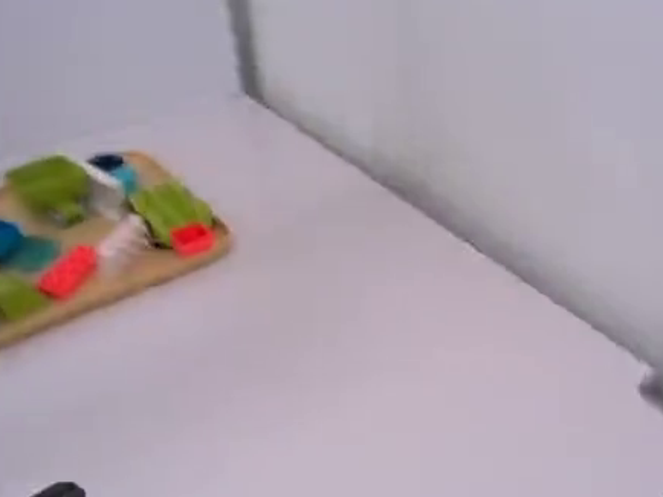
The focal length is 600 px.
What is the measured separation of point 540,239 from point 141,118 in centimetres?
59.3

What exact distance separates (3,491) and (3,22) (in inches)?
22.37

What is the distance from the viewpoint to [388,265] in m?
0.55

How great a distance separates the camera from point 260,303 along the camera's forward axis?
517 mm

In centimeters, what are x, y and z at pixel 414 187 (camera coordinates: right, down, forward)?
(9.2, -6.6, 66.1)

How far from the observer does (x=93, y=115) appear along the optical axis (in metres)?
0.83

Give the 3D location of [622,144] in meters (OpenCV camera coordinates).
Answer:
(0.209, -0.074, 0.421)

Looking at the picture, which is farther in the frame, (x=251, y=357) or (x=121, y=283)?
(x=121, y=283)

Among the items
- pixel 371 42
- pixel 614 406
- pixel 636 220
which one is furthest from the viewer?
pixel 371 42

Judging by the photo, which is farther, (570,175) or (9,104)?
(9,104)

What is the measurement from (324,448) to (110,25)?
0.64 m

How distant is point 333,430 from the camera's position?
398mm

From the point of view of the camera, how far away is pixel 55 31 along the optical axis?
0.76 metres

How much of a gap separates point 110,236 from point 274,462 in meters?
0.29

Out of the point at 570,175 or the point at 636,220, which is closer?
the point at 636,220

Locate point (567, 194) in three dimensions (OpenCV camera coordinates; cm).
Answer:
(19.2, -4.3, 47.9)

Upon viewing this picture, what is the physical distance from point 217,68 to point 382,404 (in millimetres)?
638

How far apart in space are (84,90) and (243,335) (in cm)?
49.5

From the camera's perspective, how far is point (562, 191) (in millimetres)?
481

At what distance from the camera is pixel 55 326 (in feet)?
1.67

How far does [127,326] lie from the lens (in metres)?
0.50

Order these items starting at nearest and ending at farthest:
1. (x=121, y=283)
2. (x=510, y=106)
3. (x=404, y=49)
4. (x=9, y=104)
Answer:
1. (x=510, y=106)
2. (x=121, y=283)
3. (x=404, y=49)
4. (x=9, y=104)

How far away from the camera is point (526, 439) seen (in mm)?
381
